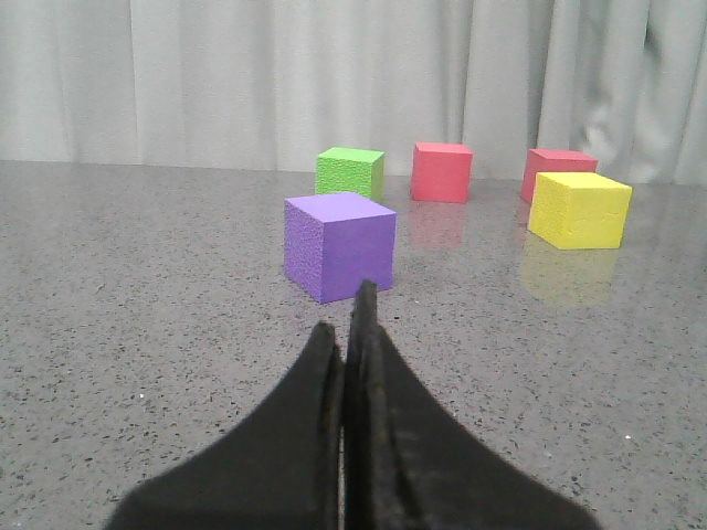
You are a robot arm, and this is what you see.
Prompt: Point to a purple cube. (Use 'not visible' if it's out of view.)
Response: (338, 244)

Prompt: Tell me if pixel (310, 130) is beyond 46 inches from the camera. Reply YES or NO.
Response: NO

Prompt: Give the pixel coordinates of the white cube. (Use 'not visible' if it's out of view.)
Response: not visible

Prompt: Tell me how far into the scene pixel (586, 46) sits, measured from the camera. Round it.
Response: 30 inches

